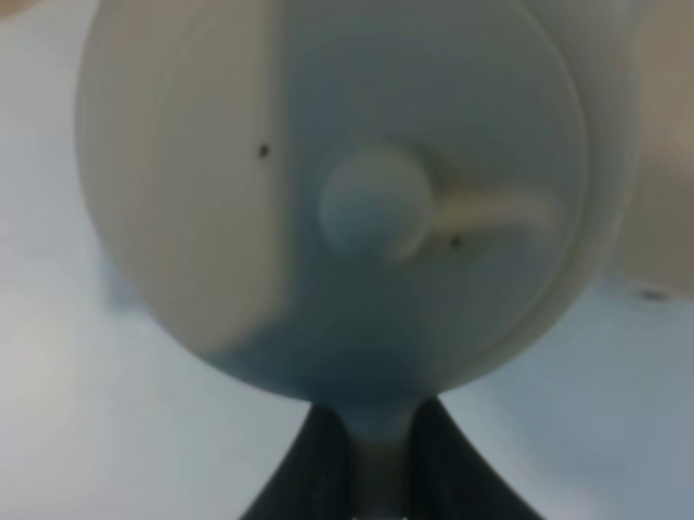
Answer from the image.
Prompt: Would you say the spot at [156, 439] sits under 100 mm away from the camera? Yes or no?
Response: No

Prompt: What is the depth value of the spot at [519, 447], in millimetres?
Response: 209 mm

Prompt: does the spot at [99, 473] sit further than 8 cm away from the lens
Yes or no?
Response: Yes

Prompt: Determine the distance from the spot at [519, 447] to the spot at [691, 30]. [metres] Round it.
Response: 0.14 m

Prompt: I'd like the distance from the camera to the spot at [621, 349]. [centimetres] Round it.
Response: 21 cm

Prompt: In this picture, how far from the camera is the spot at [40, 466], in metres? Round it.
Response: 0.19 m

